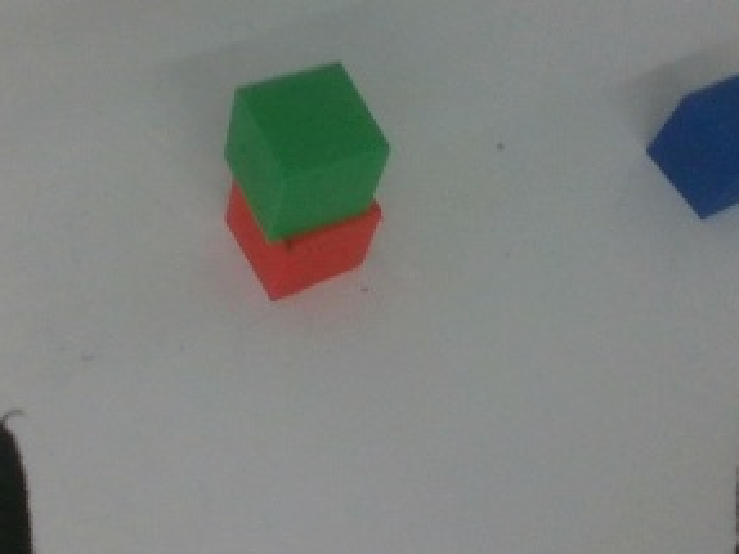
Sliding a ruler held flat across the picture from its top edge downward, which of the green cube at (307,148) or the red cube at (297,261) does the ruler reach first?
The green cube.
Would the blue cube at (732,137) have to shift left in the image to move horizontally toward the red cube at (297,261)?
Yes.
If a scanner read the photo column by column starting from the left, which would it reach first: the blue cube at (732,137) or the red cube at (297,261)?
The red cube.
